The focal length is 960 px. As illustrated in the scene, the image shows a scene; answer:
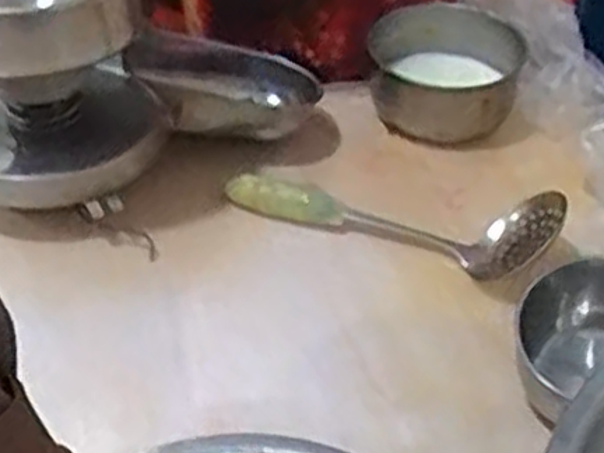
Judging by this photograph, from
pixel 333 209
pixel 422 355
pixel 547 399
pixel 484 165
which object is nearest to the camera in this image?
pixel 547 399

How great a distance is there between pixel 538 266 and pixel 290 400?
0.267m

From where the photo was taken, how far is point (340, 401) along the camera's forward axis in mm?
801

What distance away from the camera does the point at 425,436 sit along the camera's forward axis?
0.762 meters

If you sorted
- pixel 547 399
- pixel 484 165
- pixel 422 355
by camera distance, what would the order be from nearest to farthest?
pixel 547 399 < pixel 422 355 < pixel 484 165

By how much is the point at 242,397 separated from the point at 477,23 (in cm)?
56.9

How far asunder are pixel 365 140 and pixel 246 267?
21.6cm

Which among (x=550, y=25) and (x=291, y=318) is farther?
(x=550, y=25)

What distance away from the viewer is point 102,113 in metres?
1.067

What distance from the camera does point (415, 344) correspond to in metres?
0.857

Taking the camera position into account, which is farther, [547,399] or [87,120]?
[87,120]

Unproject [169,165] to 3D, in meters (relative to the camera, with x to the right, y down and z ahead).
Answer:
(-0.131, -0.059, 0.973)

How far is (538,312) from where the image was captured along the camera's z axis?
78.4 cm

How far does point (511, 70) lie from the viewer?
1.119 m

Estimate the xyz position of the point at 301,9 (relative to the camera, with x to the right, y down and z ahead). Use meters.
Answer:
(0.000, -0.249, 1.144)

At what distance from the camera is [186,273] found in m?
0.933

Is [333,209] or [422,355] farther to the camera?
[333,209]

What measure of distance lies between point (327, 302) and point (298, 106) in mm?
242

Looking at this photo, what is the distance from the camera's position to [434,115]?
1.088 metres

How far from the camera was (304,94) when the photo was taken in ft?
3.480

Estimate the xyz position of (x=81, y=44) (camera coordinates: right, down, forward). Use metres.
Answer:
(-0.192, -0.158, 0.874)

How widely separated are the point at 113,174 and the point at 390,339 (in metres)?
0.302

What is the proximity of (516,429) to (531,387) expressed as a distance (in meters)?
0.038
